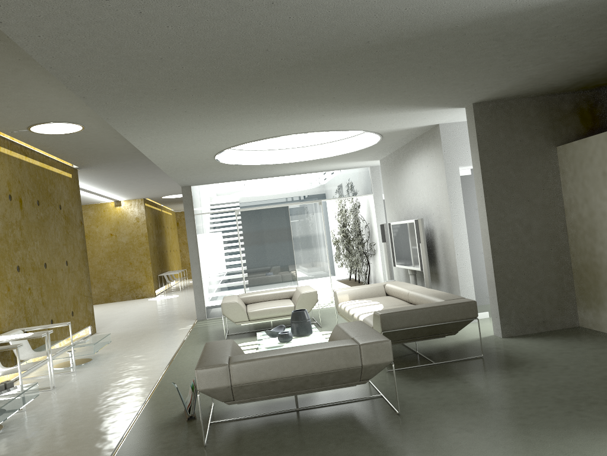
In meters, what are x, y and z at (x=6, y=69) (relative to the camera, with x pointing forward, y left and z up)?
(4.89, 2.77, 1.48)

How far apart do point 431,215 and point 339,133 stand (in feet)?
6.47

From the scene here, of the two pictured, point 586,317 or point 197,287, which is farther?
point 197,287

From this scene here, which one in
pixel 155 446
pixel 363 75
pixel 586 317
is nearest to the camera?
pixel 155 446

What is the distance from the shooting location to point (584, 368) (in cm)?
455

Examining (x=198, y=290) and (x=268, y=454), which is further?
(x=198, y=290)

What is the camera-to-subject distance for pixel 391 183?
960cm

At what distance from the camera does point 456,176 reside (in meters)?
7.07

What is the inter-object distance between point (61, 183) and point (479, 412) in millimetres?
8350

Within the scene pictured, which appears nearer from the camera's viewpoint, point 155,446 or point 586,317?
point 155,446

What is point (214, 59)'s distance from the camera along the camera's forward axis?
359cm

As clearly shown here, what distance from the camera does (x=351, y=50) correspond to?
3746 mm

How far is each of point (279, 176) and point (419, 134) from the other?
378 cm

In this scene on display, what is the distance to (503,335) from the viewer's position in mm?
5995

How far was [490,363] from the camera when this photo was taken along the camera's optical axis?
5055 mm

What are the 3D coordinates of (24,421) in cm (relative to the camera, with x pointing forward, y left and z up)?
(499, 265, -184)

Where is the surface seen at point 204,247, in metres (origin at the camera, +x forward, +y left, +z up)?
(10.60, 2.00, -0.40)

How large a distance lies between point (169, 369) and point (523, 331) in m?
4.23

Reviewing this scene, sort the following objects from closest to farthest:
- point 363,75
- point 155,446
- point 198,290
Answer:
point 155,446, point 363,75, point 198,290

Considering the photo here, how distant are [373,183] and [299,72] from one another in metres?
7.08

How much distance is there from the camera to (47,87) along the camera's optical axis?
553cm

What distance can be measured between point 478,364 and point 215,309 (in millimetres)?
6548

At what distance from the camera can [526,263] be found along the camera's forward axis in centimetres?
605
